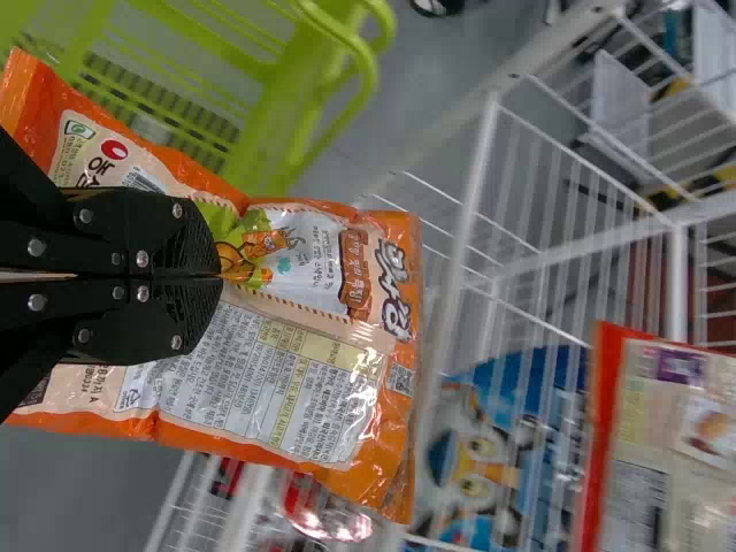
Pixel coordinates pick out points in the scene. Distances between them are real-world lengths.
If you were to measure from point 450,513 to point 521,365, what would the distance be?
160mm

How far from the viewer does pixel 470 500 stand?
41.0cm

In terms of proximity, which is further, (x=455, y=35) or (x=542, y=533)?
(x=455, y=35)

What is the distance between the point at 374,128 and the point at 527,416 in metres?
1.274

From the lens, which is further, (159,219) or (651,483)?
(651,483)

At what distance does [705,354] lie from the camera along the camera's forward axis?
31.1 cm

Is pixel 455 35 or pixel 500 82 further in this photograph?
pixel 455 35

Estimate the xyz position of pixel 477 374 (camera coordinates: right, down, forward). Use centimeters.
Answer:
(11.5, 11.2, 49.9)

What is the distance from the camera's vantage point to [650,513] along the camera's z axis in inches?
11.17

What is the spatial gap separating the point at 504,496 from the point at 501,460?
0.030 meters

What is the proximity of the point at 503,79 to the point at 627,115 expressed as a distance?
2109mm

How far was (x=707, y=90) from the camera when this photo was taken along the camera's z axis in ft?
5.203

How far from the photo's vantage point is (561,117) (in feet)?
6.612

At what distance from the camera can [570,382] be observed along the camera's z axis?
417 mm

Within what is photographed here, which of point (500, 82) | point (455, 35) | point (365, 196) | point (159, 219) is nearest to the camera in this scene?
point (159, 219)

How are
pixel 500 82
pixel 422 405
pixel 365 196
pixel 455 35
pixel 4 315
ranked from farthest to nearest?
pixel 455 35 → pixel 365 196 → pixel 500 82 → pixel 422 405 → pixel 4 315

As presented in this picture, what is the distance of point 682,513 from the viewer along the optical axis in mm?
276

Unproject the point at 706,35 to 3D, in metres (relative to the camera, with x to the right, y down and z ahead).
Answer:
(1.292, -0.927, 1.743)

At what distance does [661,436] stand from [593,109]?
2.038 m

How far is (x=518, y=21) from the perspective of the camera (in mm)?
2002

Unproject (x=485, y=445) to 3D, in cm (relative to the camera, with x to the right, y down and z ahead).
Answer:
(10.6, 16.3, 42.6)

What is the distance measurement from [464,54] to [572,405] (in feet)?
5.639

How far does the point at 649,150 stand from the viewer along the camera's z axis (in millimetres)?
2127
